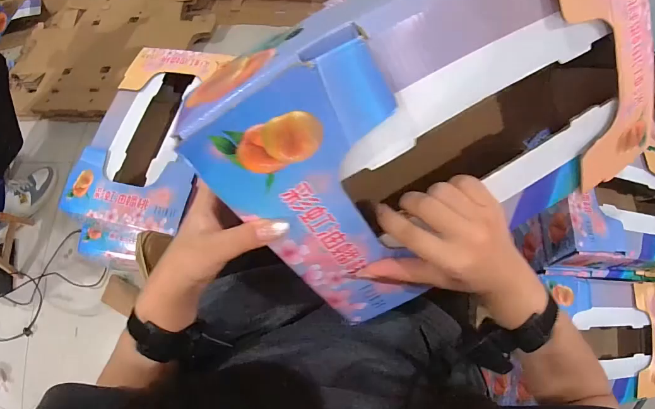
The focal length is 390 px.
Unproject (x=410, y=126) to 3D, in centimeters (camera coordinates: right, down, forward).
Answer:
(5.6, -5.2, 25.2)

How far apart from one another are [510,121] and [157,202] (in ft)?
1.71

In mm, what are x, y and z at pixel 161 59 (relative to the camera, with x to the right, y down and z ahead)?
(-340, -311, 714)

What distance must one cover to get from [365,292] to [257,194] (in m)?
0.15

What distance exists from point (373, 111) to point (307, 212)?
0.09 meters

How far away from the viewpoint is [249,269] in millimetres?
432

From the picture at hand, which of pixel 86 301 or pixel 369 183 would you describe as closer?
pixel 369 183

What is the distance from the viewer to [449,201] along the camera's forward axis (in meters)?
0.28

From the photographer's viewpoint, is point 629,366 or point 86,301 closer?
point 629,366

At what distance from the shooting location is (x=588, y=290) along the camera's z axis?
0.59m

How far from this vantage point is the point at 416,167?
38.0 cm

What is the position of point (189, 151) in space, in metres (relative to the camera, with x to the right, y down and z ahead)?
(-0.082, -0.033, 0.221)

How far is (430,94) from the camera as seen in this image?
24.2 centimetres

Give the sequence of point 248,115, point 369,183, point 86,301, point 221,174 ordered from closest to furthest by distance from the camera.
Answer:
point 248,115 < point 221,174 < point 369,183 < point 86,301

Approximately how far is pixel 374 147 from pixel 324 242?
83 millimetres

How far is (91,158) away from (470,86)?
0.64 metres

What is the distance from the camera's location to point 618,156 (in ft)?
1.01

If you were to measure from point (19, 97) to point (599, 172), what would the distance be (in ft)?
5.22

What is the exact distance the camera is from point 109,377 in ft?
0.97

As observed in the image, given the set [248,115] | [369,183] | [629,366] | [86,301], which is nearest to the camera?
[248,115]

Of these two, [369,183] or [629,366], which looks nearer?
[369,183]

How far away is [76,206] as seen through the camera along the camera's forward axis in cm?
57.3

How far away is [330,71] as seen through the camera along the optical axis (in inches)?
8.19
